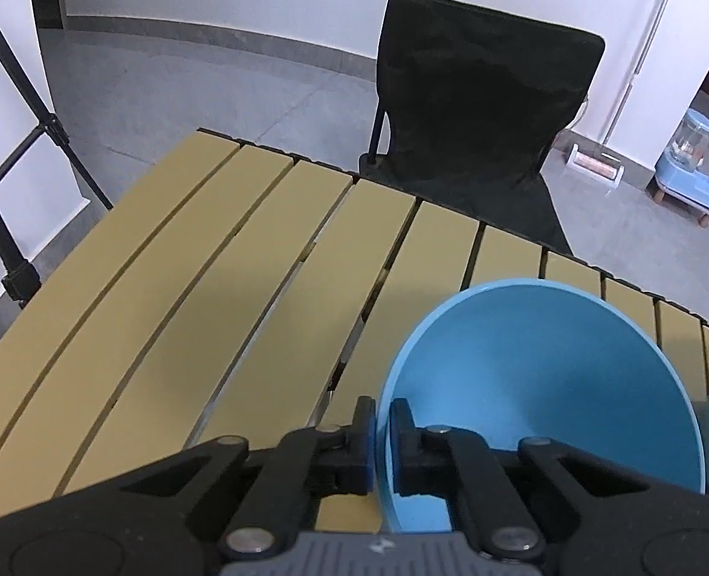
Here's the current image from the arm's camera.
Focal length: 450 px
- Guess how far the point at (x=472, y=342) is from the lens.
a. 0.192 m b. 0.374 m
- a. 0.192 m
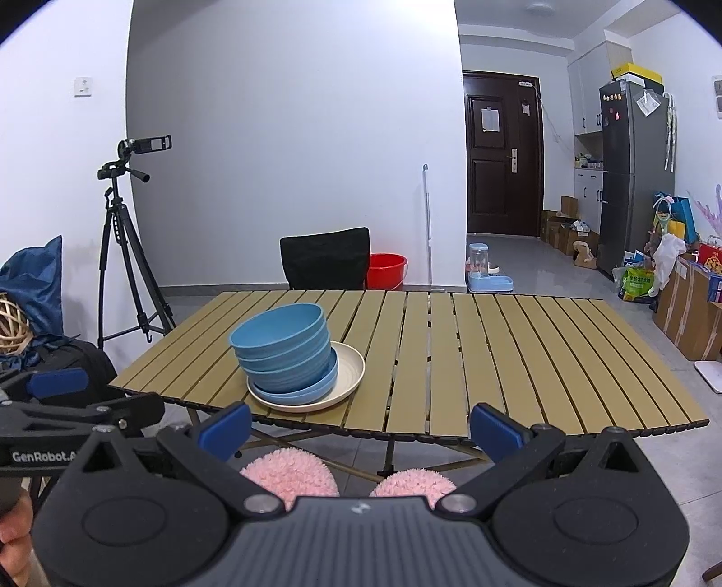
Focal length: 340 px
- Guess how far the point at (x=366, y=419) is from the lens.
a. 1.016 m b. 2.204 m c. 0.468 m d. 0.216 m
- c. 0.468 m
